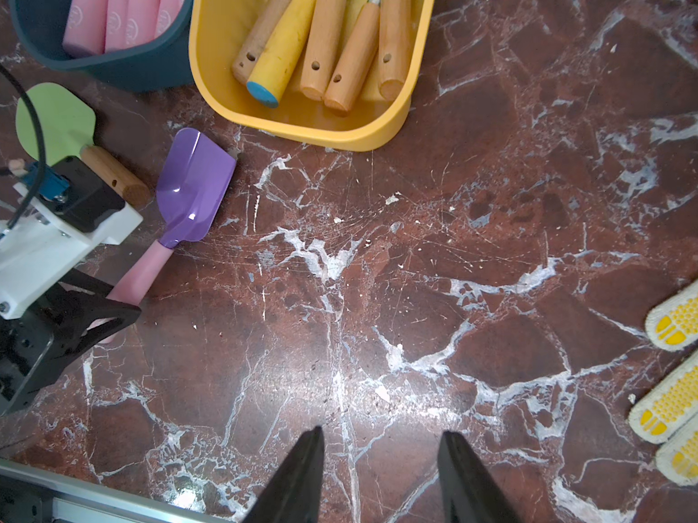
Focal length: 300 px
1. If I widen the canvas only on the side opposite where the purple shovel lies relative to the gripper, do I extend the left or right edge? Return JSON.
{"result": "right"}
2. From the camera's view, which way would the purple shovel have to be slid to move it toward the gripper, right or left? Return JSON.
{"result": "right"}
